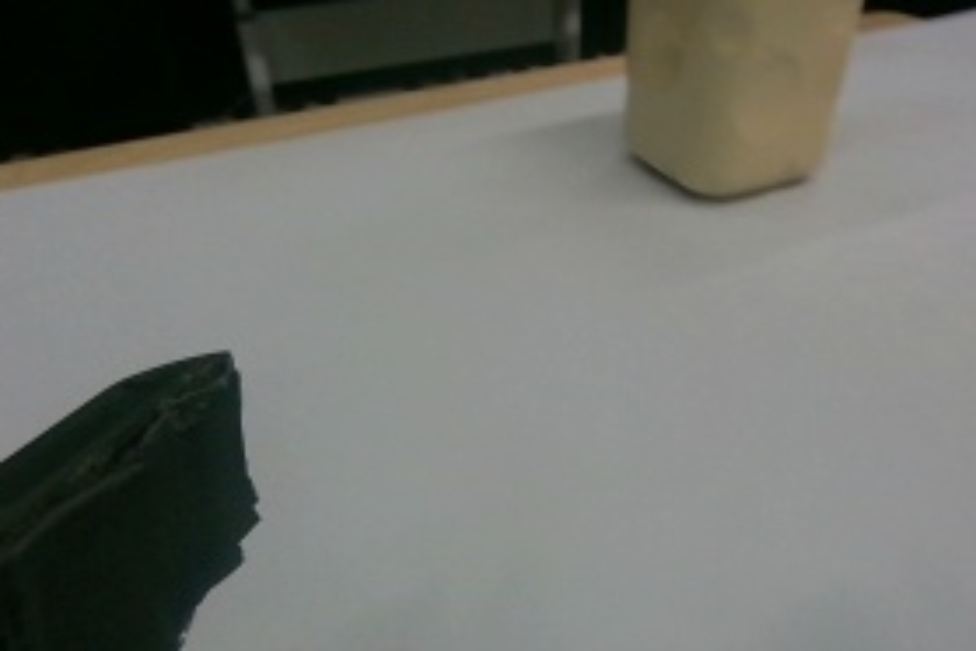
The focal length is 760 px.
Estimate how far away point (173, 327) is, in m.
0.28
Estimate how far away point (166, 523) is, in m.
0.07
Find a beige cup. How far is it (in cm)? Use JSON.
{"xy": [746, 1], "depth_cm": 30.2}
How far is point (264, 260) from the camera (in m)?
0.32
